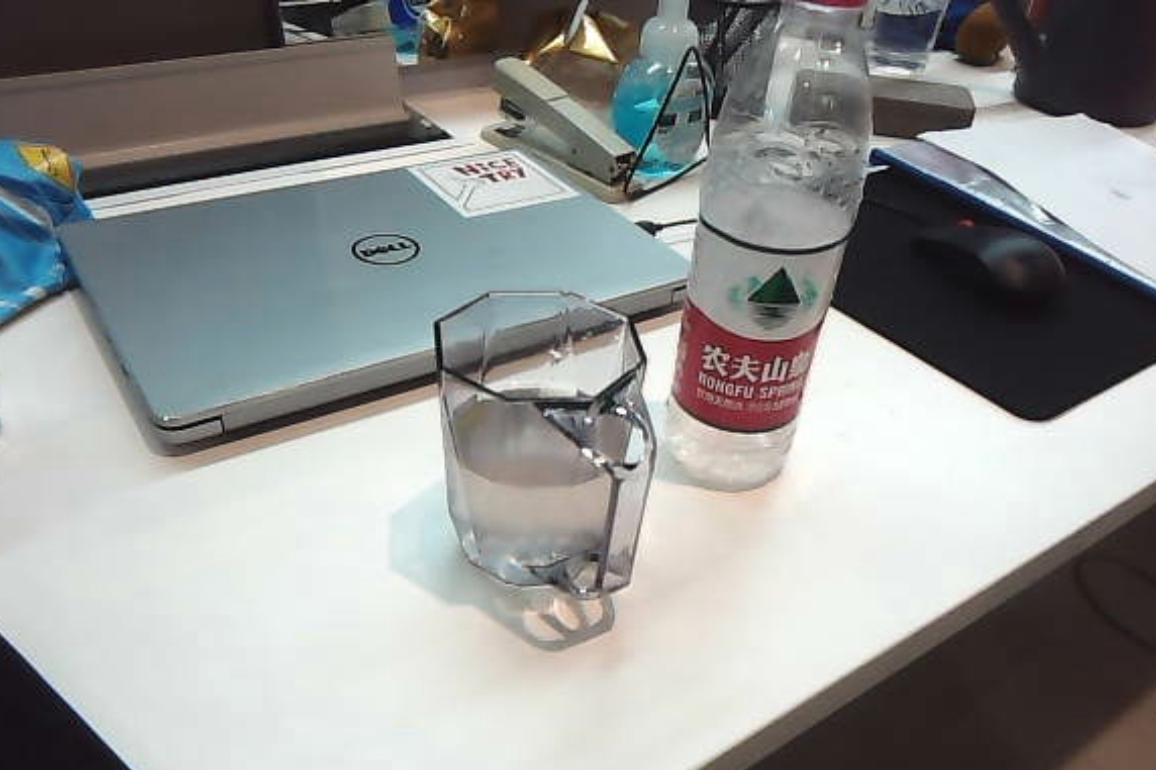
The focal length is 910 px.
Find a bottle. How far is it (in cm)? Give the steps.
Pixel: (791, 142)
Edges: (698, 226), (841, 255)
Apparent size = √((841 − 698)² + (255 − 226)²) = 146 px
Actual size ≈ 5.9 cm
Distance = focal length × actual size ÷ apparent size = 910 × 5.9 ÷ 146 = 36.8 cm
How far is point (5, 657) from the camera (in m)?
0.326
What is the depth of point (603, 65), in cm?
74.3
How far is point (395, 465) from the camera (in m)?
0.439
